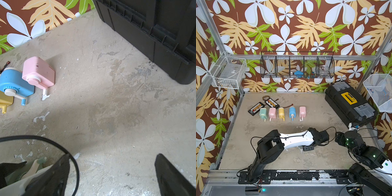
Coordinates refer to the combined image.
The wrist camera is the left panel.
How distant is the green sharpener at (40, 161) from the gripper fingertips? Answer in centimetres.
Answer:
27.7
